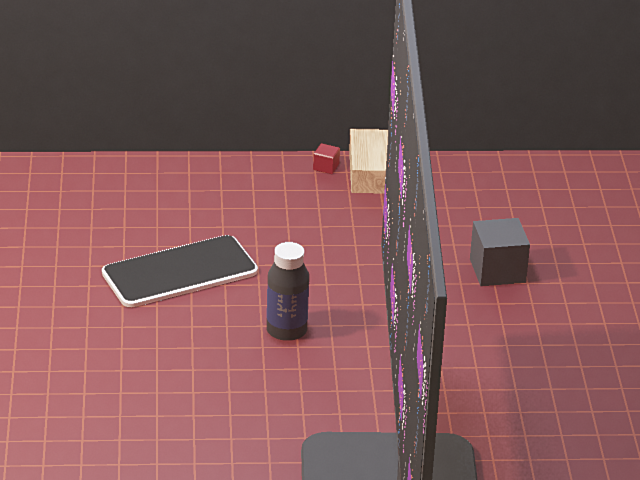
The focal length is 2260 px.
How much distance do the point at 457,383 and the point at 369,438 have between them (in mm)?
139

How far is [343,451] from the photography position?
2.216 metres

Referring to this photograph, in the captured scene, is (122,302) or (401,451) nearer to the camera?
(401,451)

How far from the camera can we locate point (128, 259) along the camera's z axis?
97.20 inches

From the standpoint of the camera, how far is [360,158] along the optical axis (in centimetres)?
260.8

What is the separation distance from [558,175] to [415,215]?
0.800 m

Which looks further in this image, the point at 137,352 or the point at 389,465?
the point at 137,352

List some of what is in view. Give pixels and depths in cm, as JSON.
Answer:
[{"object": "bottle", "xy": [288, 293], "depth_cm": 233.9}]

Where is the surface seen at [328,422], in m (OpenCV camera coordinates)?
(0.009, 0.183, 2.267)

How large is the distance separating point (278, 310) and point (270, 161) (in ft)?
1.123

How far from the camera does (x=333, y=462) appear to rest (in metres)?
2.202

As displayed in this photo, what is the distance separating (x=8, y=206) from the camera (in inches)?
100.74

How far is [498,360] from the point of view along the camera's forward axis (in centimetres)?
235.9

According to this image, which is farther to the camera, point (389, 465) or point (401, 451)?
point (389, 465)

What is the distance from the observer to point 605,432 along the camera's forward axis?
7.445 feet

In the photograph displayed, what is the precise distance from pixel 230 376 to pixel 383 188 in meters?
0.382

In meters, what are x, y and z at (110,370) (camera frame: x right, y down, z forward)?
(-0.215, 0.134, 2.323)

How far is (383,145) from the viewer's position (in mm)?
2632
